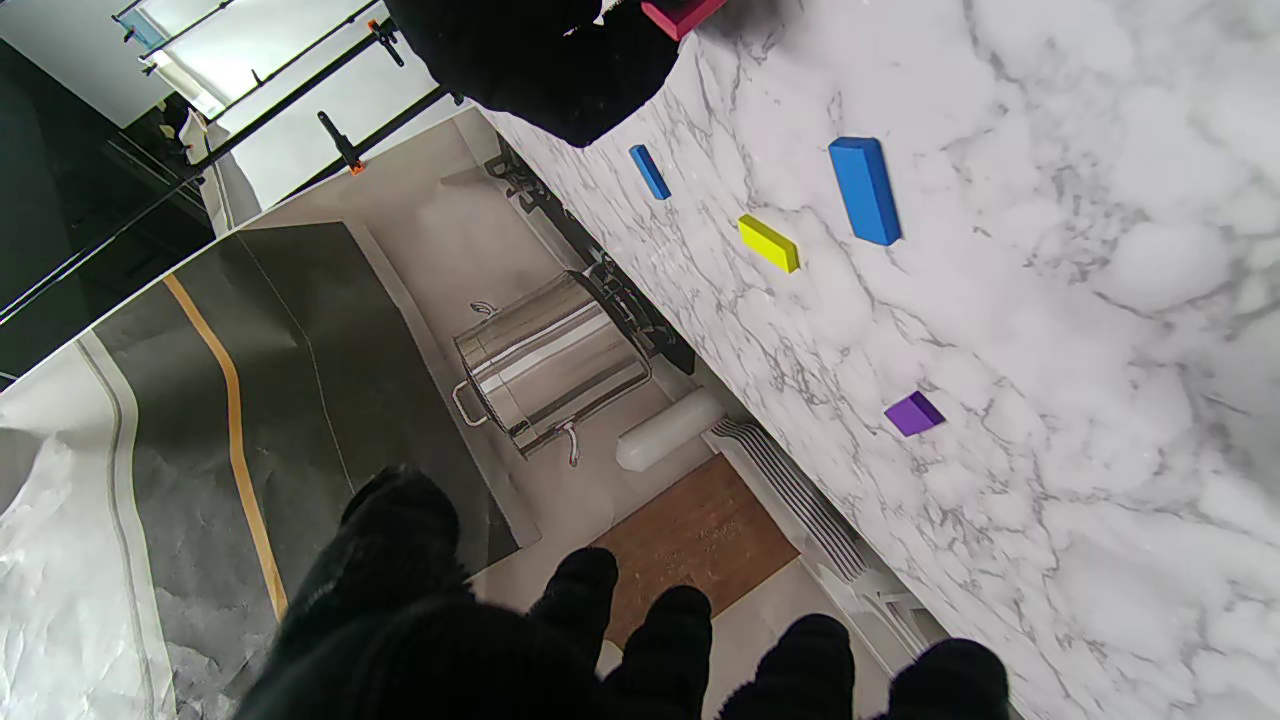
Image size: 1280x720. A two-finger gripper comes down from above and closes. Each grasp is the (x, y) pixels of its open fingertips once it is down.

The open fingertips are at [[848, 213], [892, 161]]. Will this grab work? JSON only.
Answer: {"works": false, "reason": "slips"}

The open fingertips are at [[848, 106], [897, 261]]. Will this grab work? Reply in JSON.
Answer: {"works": true}

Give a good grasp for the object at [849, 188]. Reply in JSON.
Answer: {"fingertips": [[832, 184], [911, 196]]}

